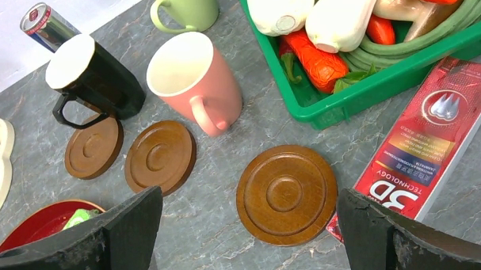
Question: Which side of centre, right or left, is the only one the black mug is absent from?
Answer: right

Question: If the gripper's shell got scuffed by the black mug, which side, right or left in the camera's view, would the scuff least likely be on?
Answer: right

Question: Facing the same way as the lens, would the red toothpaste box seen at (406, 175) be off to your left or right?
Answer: right

